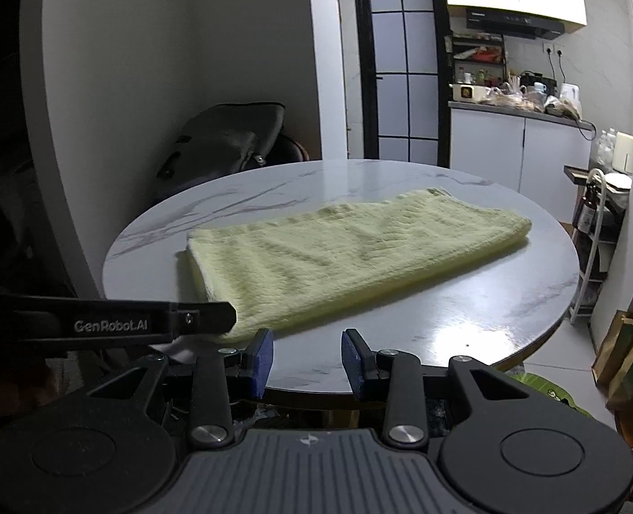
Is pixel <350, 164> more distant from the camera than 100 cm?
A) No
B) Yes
A
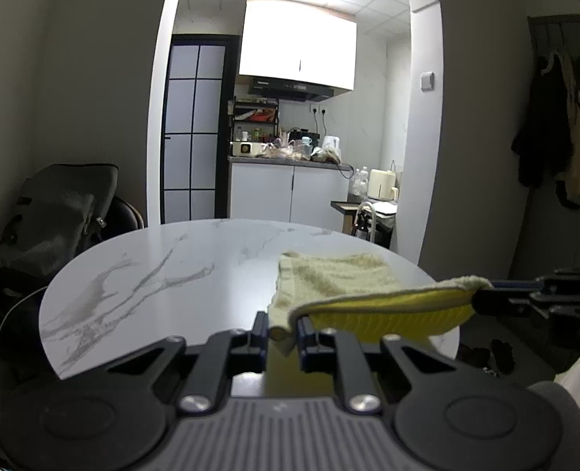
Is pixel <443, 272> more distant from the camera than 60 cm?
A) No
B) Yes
B
